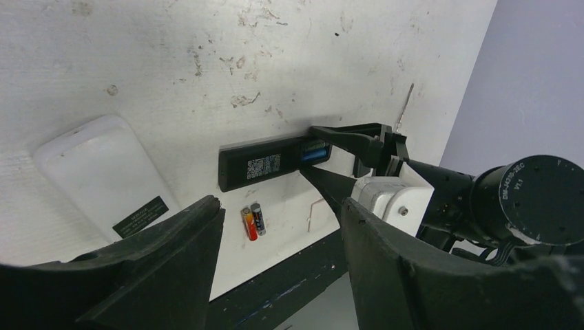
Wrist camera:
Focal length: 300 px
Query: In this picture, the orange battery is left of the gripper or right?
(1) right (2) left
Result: 2
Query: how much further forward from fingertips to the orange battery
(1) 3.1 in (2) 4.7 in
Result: 1
